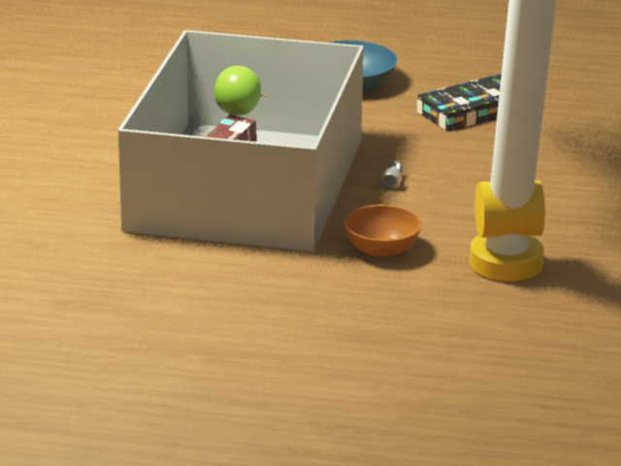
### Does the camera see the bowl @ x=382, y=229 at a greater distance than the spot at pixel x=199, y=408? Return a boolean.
True

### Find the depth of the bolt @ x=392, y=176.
3.39 m.

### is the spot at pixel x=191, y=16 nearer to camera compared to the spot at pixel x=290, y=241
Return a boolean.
False

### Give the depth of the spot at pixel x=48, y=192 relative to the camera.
3.39 m.

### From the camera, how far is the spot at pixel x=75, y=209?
3.34 m.

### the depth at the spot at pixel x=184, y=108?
3.58 m.

